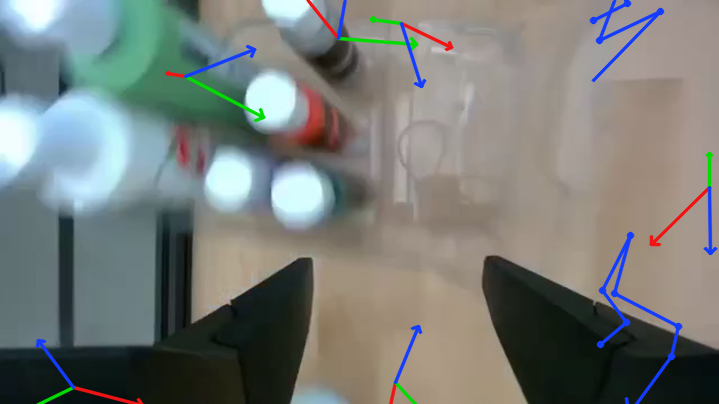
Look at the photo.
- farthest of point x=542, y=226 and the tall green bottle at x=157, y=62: point x=542, y=226
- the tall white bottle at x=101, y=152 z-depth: 14 centimetres
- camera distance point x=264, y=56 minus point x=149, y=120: 11 centimetres
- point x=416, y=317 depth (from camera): 26 centimetres
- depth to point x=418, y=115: 25 centimetres
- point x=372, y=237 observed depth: 26 centimetres
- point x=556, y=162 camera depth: 23 centimetres
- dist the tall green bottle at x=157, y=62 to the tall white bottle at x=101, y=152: 4 centimetres
